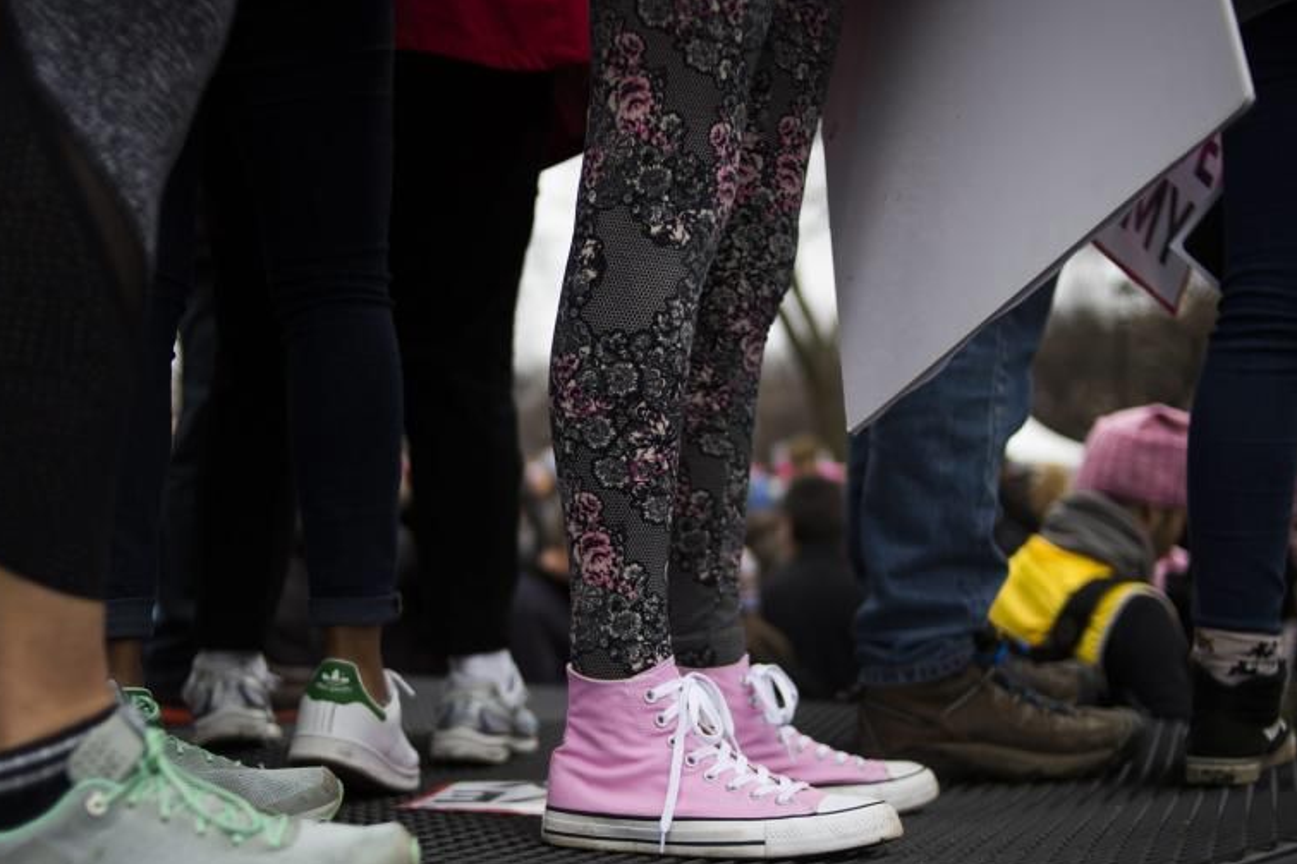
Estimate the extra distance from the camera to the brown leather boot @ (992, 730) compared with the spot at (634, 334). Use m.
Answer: 0.45 meters
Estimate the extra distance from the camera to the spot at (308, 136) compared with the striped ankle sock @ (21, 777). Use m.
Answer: 0.55 meters
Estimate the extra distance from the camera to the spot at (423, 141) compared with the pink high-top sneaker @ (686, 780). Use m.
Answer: 0.62 meters
